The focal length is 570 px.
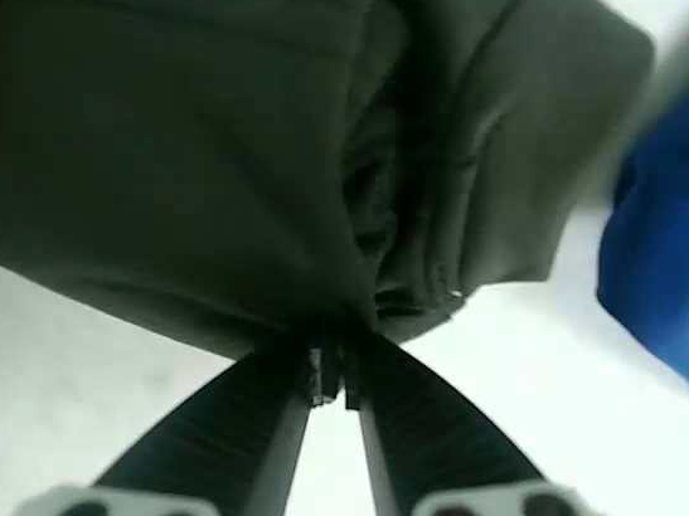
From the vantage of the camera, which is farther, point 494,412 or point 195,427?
point 494,412

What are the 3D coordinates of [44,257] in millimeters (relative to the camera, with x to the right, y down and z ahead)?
(-68, 0, 133)

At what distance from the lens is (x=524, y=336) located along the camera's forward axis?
0.14 metres

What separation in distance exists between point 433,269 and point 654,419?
7.6 cm

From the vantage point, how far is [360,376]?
0.11 meters

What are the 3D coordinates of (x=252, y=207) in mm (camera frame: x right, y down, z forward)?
(-20, -11, 125)

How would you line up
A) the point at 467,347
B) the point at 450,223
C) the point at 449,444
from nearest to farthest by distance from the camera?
the point at 449,444
the point at 450,223
the point at 467,347

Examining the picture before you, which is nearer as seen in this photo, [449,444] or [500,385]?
[449,444]

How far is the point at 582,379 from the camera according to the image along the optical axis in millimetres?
143

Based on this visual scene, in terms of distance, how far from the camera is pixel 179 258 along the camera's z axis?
13.2 centimetres

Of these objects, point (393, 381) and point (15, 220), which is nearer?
point (393, 381)

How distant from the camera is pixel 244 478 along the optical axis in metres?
0.08

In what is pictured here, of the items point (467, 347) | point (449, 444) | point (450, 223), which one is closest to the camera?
point (449, 444)

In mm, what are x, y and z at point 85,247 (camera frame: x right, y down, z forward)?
(-58, -2, 131)

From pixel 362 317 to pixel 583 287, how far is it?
0.172ft

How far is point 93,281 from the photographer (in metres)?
0.14

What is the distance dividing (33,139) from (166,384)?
7.0 centimetres

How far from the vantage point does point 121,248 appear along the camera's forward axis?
0.13 metres

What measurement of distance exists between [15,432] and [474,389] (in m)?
0.13

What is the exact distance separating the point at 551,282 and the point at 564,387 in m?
0.03

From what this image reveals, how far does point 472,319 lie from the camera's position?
13.8cm

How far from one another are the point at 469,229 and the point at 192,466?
0.230 ft

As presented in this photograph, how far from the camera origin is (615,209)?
0.373ft
